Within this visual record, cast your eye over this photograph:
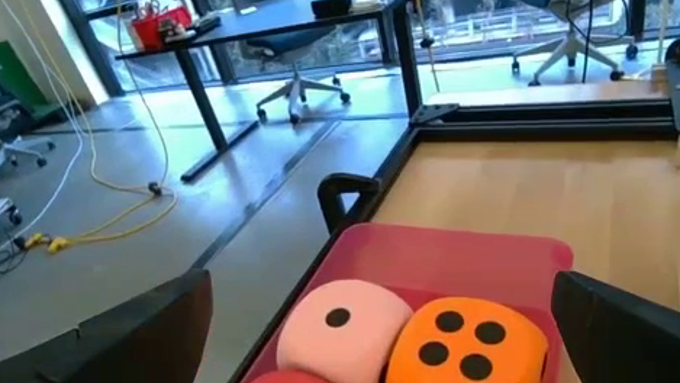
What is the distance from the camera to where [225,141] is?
2.67 m

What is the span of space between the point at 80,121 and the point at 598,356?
4169 millimetres

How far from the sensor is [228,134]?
9.161 ft

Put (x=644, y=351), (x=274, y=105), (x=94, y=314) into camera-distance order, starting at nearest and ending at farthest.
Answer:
(x=644, y=351)
(x=94, y=314)
(x=274, y=105)

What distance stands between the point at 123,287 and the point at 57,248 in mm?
589

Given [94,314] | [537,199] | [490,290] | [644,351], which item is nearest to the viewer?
[644,351]

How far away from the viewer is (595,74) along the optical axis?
236.3 cm

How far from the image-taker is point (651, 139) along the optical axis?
56.0 centimetres

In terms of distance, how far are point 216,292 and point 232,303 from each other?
100 millimetres

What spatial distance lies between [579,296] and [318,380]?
203mm

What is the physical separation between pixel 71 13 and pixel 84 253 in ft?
7.82

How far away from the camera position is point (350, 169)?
2.16m

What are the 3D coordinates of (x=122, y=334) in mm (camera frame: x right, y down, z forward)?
(-34, 22, 72)

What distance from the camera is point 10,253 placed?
215.8 centimetres

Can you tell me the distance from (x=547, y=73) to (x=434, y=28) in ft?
2.54

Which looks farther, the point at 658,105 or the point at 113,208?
the point at 113,208

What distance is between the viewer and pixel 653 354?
0.251 feet

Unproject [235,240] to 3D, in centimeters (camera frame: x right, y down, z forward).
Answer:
(-42.1, 19.7, 188.4)

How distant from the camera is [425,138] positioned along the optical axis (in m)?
0.68

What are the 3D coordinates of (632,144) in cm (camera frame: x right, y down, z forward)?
(34.9, -5.6, 56.3)

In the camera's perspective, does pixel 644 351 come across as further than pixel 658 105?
No

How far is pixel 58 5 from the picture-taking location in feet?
11.40

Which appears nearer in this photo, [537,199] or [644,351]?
[644,351]
